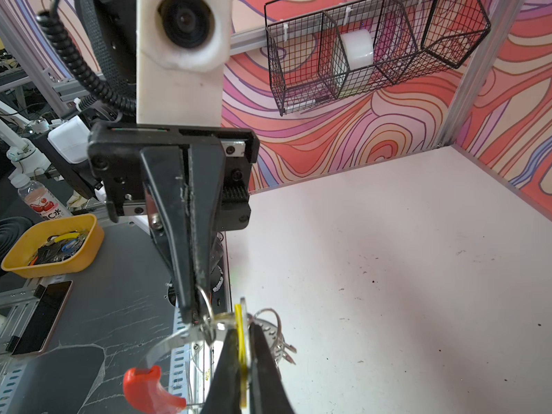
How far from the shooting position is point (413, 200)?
663 millimetres

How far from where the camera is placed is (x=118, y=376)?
41.3cm

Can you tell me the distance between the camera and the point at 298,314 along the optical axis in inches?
19.06

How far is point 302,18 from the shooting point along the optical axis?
491 mm

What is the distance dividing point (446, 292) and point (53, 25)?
2.086 feet

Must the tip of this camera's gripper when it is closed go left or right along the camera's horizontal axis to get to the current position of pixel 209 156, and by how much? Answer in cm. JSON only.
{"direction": "left", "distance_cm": 2.1}

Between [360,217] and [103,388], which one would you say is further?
[360,217]

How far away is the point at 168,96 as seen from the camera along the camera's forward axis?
0.389 feet

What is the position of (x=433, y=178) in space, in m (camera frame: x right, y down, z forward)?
(0.421, -0.072, 0.710)

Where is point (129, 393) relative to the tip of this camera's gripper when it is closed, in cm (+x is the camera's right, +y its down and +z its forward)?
(-5.4, 3.3, 0.8)

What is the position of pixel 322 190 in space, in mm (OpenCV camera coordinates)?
(129, -43, 711)

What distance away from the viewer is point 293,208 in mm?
675

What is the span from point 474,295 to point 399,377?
0.215 meters

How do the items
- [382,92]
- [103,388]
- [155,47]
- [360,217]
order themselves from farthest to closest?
[382,92] > [360,217] > [103,388] > [155,47]

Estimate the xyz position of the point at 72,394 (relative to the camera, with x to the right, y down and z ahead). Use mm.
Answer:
(-393, 342, 394)

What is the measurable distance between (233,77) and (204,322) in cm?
57.2

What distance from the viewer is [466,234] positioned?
1.926ft

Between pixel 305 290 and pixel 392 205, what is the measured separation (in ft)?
1.058

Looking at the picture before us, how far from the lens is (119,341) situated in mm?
454

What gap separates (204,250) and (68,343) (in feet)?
2.020

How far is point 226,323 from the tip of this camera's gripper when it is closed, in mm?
11

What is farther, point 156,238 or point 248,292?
point 248,292

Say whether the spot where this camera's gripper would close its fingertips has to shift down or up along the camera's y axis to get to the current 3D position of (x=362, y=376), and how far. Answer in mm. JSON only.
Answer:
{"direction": "down", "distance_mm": 216}

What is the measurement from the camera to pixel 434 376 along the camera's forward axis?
0.416m

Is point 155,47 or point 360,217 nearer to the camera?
point 155,47

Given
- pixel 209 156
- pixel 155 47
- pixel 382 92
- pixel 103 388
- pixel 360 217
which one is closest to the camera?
pixel 155 47

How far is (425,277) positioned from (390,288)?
0.077 meters
